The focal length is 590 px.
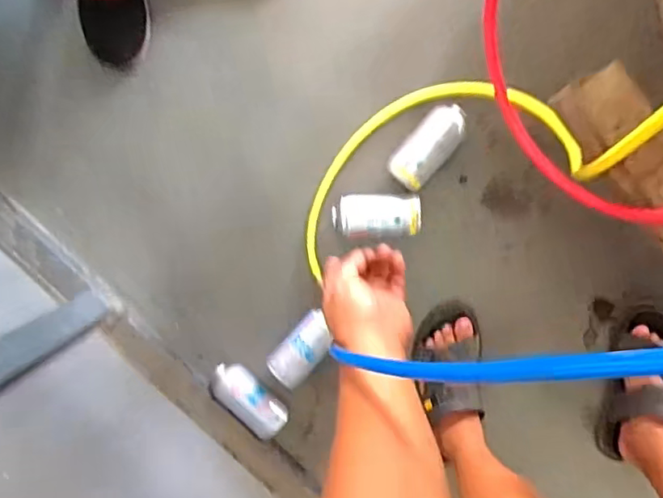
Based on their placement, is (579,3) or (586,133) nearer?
(586,133)

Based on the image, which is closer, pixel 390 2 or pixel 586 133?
pixel 586 133

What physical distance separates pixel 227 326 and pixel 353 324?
0.54 meters

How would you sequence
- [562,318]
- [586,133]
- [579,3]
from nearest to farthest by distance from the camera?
1. [586,133]
2. [579,3]
3. [562,318]

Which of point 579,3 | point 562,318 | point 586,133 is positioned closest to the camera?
point 586,133

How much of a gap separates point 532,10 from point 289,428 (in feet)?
2.56

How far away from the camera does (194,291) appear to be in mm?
1016

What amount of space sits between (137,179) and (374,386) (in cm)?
66.0

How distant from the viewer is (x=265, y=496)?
0.96 meters

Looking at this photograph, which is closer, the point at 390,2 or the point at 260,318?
the point at 390,2

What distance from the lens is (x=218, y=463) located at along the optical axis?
93.1 cm

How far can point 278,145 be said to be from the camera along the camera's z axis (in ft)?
3.29

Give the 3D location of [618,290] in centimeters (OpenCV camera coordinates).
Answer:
(48.3, 7.0, 99.7)

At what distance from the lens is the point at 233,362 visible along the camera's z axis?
1.01m

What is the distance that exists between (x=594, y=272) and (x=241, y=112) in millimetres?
651

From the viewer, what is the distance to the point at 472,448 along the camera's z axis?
87.0cm

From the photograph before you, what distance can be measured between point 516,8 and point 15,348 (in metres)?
0.87

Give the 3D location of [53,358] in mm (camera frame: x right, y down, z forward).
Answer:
(-376, 148, 803)

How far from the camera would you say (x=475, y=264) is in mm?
993

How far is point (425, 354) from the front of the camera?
964 mm

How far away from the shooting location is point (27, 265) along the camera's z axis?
0.97 metres

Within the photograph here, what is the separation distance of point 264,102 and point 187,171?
0.566 feet

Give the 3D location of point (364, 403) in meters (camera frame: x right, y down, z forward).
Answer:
(0.025, 0.117, 0.449)
